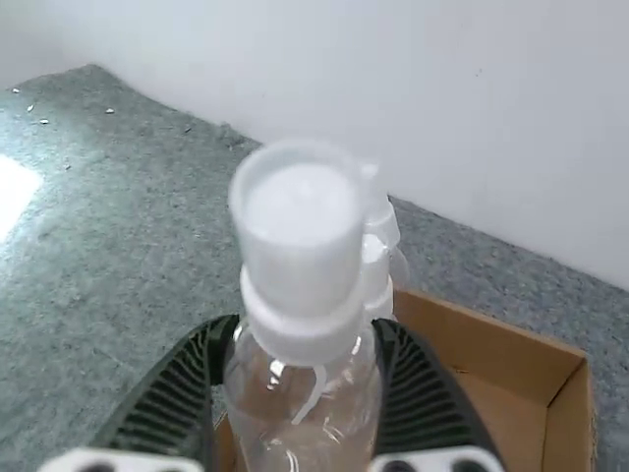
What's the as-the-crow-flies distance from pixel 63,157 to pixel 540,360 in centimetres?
Just about 45.8 cm.
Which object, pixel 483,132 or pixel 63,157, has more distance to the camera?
Pixel 63,157 is deeper.
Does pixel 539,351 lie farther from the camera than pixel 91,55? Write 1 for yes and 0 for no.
0
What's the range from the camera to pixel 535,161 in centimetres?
Around 34.3 cm.
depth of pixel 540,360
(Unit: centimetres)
The camera is 25.4 cm from pixel 540,360.
